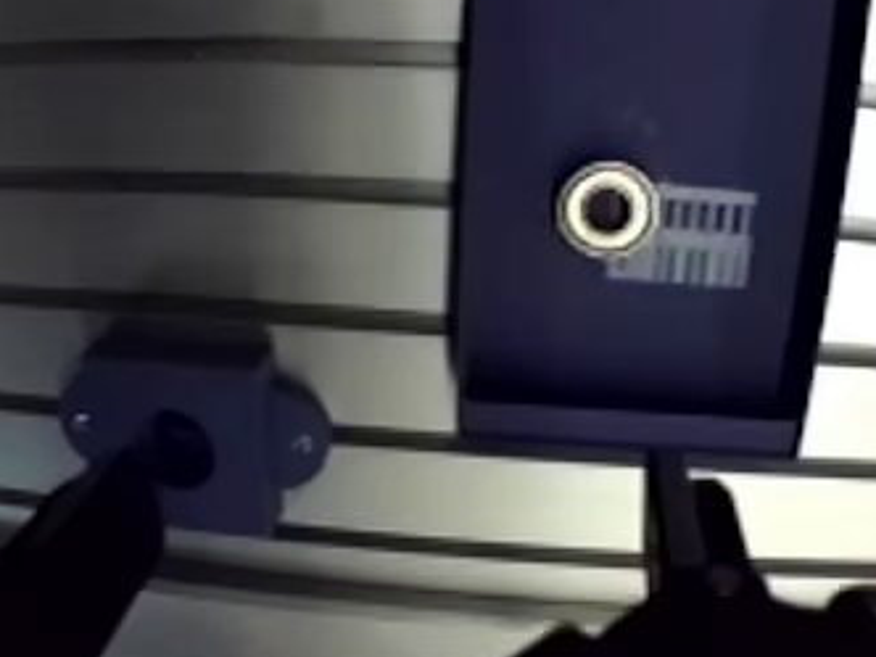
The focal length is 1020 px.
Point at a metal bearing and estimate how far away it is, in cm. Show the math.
Position in the image: (608, 204)
Edge pixels: (558, 209), (658, 209)
Size in the image = 658 - 558 = 100 px
True size ≈ 3.4 cm
Depth = focal length · true size / size in the image = 1020 · 3.4 / 100 = 34.7 cm
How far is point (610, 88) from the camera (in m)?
0.33
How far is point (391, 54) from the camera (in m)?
0.34
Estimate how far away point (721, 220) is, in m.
0.35
